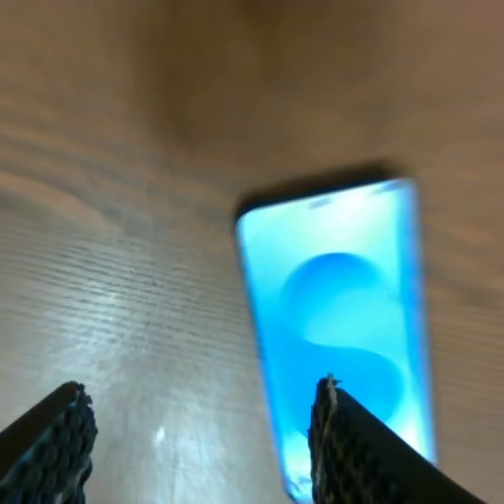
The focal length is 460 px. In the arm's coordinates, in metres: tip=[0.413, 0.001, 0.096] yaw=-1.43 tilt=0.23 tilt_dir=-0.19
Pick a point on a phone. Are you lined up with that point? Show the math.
Phone: pixel (328, 235)
Spot straight below the gripper: (185, 267)
Gap right in the picture ≈ 0.062 m
Gap up in the picture ≈ 0.015 m
Picture right, in the arm's axes = (cos(yaw), sin(yaw)) = (cos(-1.43), sin(-1.43)) = (0.140, -0.990)
Picture up, in the arm's axes = (-sin(yaw), cos(yaw)) = (0.990, 0.140)
Move = gap right × picture right + gap up × picture up = 0.062 × (0.140, -0.990) + 0.015 × (0.990, 0.140) = (0.024, -0.059) m
New position = tip + move = (0.413, 0.001) + (0.024, -0.059) = (0.437, -0.058) m
Length of the move = √(0.024² + (-0.059)²) = 0.064 m
Lined up (within 0.02 m)? 0.064 ≥ 0.02, so no
